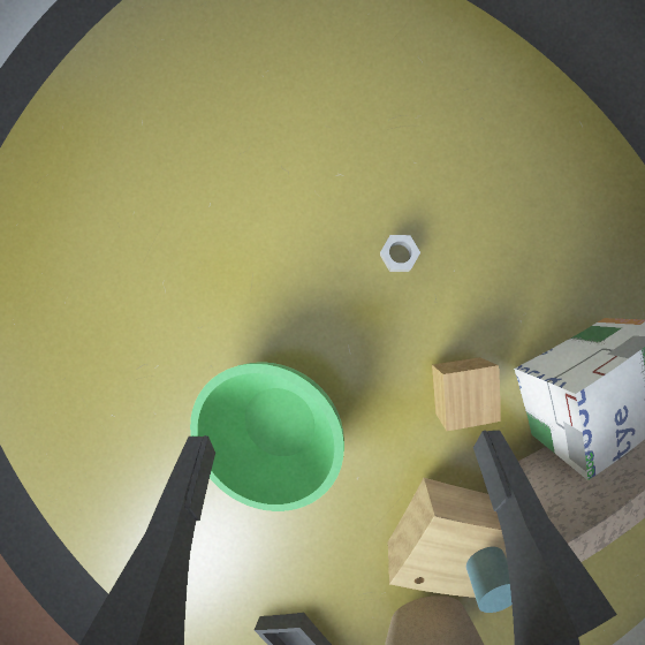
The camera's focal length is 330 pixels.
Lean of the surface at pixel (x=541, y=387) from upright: 0 deg
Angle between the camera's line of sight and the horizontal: 82 deg
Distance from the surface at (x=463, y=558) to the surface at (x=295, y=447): 123 millimeters
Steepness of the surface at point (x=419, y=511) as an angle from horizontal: 90 deg
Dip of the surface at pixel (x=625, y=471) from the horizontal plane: 78 deg
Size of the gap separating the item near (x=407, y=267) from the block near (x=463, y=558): 128 millimeters
